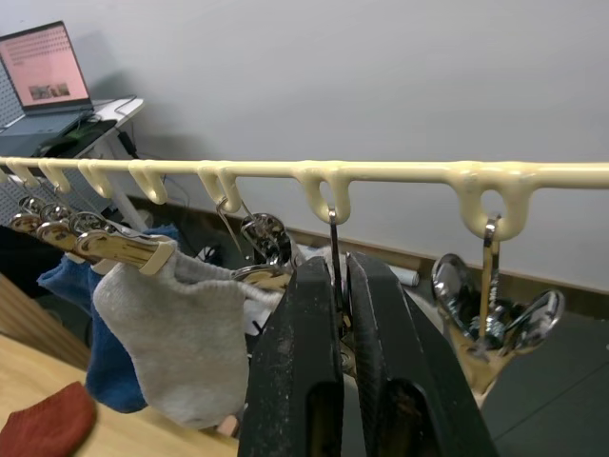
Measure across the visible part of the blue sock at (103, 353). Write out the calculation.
Real size: about 12.7 cm
Edges: (61, 261), (129, 411)
Size in pixels = sqrt((129 - 61)^2 + (411 - 261)^2) = 165 px
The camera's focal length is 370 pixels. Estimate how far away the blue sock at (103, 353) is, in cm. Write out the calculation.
Depth = focal length * real size / size in pixels = 370 * 12.7 / 165 = 28.5 cm
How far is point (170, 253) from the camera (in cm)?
20.6
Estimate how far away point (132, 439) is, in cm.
31.1
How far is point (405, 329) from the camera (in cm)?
6.8
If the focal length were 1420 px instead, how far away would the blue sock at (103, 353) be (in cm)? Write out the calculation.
Depth = focal length * real size / size in pixels = 1420 * 12.7 / 165 = 109.3 cm
